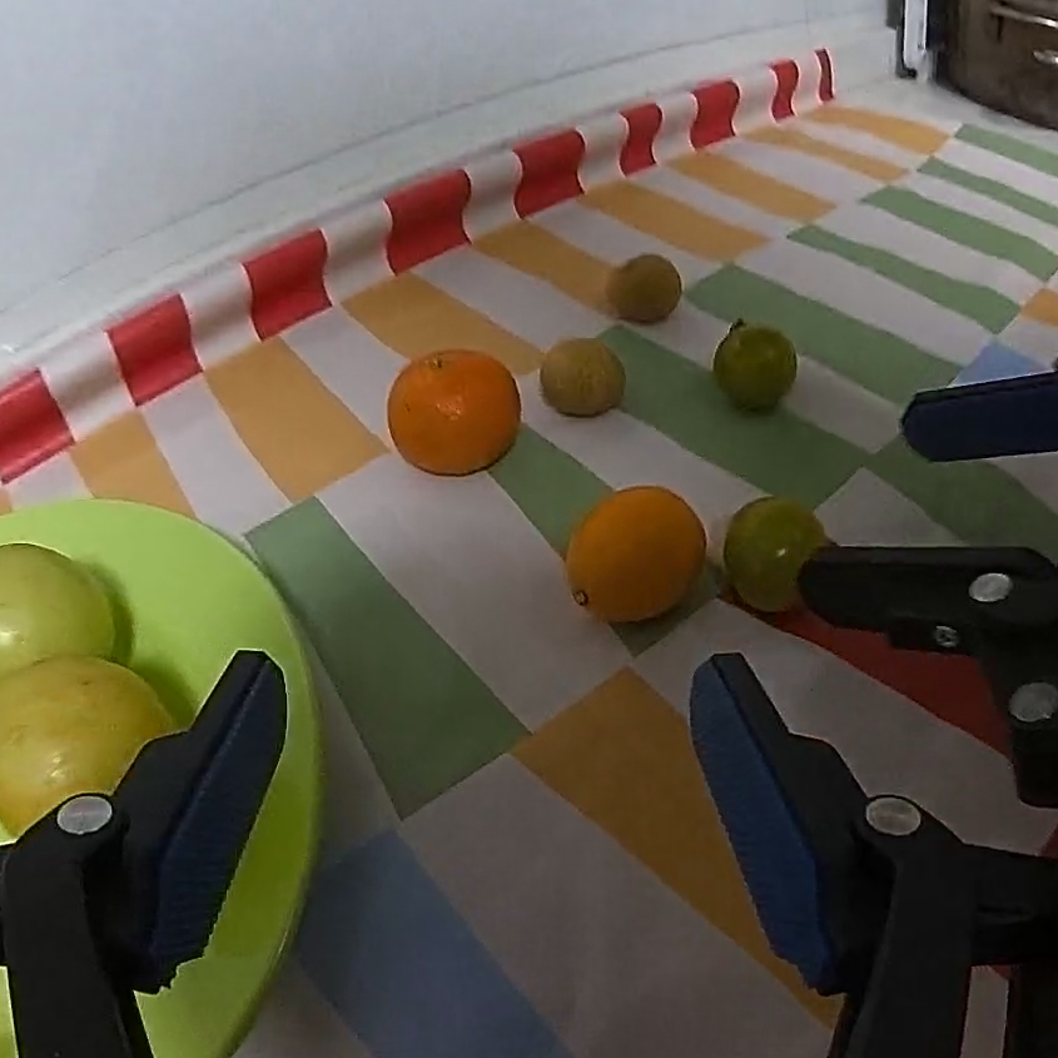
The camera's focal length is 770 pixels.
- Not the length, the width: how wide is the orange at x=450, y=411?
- 0.041 m
